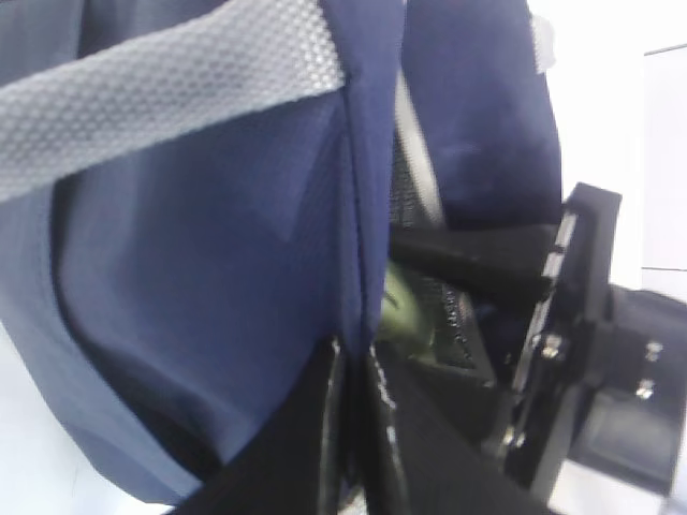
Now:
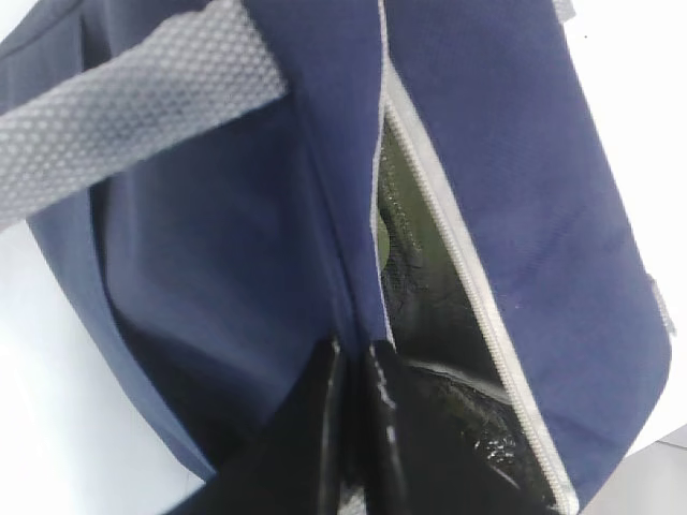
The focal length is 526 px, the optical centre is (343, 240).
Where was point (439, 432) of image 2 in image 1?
on the gripper
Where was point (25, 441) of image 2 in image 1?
out of view
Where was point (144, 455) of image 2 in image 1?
[35, 438]
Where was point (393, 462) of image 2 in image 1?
on the gripper
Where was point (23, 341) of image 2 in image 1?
out of view
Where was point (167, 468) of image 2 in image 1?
[61, 453]
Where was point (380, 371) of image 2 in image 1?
on the gripper
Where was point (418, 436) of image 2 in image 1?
on the gripper
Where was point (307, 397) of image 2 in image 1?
on the gripper
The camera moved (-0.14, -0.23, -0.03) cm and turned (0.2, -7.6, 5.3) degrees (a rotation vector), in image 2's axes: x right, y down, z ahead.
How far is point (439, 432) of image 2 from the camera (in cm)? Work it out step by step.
Match in image 1: it moves with the camera, so can't triangulate
Depth ≈ 8.0 cm
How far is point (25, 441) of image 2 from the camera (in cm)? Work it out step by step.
Match in image 1: out of view, so can't triangulate
Depth ≈ 22.9 cm
